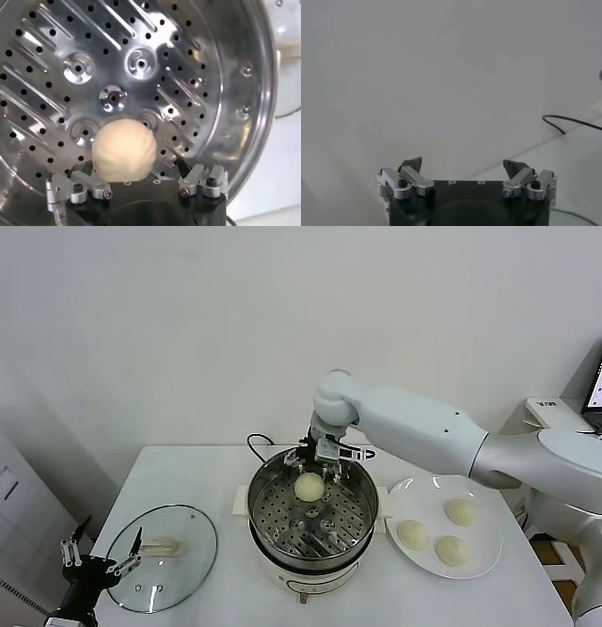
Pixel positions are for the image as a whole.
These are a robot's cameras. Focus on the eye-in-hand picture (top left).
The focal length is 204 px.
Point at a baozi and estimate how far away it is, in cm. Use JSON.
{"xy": [125, 152], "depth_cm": 20.4}
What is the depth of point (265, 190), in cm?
46.8
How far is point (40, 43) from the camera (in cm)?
20.7
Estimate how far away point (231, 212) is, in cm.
46.0
